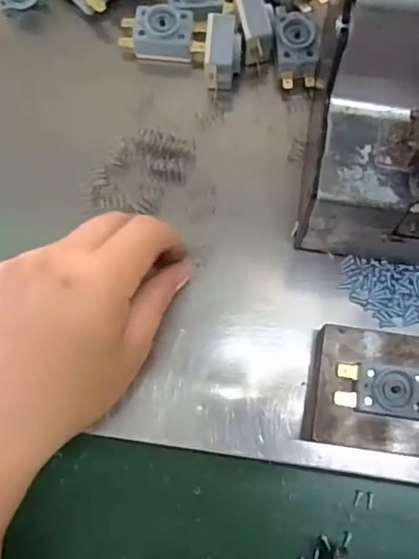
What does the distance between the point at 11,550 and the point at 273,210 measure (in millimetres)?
256

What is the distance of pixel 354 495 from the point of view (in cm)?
32.1

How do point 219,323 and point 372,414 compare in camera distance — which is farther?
point 219,323

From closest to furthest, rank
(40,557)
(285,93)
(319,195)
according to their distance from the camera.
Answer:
(319,195)
(40,557)
(285,93)

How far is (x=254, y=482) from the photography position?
0.33 metres

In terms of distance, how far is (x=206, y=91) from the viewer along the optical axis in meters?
0.38

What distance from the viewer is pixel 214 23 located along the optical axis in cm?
36.2

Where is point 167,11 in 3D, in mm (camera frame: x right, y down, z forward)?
(-26, -171, 372)

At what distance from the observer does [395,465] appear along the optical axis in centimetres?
30.5

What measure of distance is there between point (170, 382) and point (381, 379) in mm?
123

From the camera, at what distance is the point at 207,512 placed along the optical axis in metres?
0.33

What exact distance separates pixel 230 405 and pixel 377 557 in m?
0.12

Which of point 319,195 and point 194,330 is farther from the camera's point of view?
point 194,330

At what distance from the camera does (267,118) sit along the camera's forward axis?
370mm

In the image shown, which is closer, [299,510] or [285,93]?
[299,510]

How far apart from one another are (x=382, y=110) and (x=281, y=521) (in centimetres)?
23.6

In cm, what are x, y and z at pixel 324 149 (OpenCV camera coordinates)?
(5.7, -6.3, 27.6)

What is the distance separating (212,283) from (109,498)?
14.4cm

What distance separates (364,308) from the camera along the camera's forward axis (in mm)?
331

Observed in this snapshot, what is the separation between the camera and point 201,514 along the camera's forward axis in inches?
12.85

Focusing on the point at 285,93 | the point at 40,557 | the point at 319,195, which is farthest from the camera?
the point at 285,93

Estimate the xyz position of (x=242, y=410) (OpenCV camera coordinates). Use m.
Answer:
(0.019, 0.077, 0.318)

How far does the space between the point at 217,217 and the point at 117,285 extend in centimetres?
11.4
